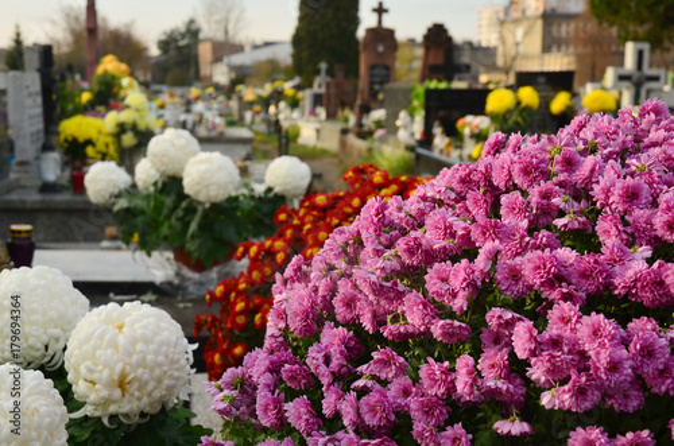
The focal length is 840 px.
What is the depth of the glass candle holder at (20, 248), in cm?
446.9
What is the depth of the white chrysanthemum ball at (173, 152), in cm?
476.6
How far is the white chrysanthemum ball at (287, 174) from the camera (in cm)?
485.2
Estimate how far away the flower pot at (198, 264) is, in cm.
505.1
